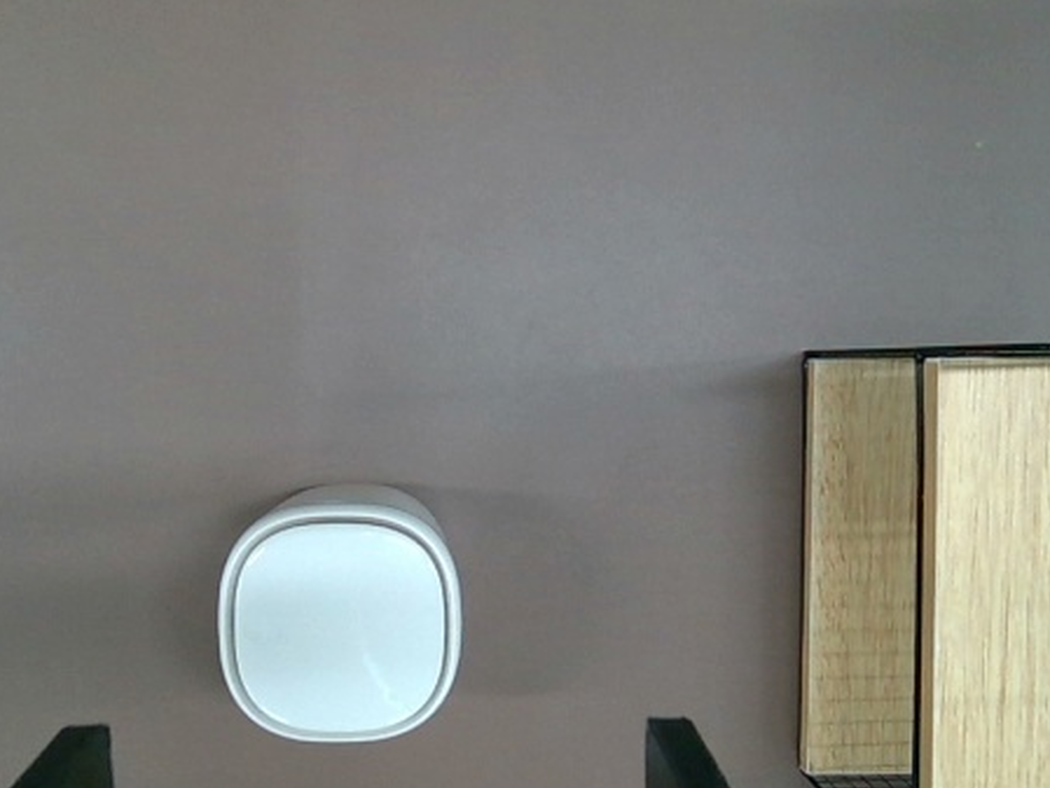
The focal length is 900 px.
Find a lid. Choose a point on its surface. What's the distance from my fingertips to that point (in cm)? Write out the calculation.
Where the fingertips would meet: pixel (389, 715), depth ≈ 15.5 cm
Lid: pixel (337, 609), depth ≈ 49.0 cm
Forward = object depth − fingertip depth = 49.0 − 15.5 = 33.5 cm
Right of the fingertips ≈ -4.9 cm
Down from the fingertips ≈ 5.7 cm
Total distance = √(forward² + right² + down²) = √(33.5² + (-4.9)² + 5.7²) = 34.3 cm
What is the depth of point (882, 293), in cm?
62.7
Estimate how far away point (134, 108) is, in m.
0.614
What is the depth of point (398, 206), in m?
0.619
